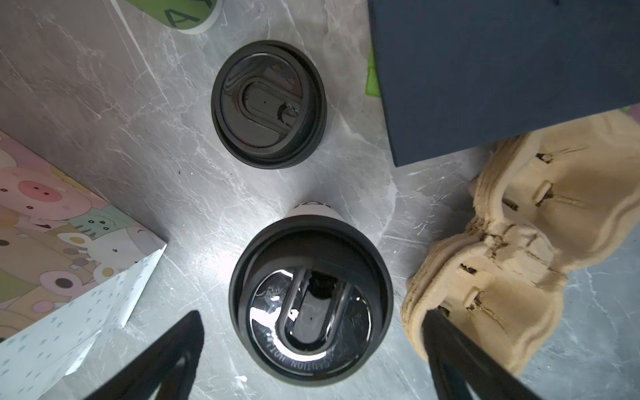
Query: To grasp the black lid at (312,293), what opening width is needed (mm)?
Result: 79 mm
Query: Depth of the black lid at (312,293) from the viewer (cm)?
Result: 10.6 cm
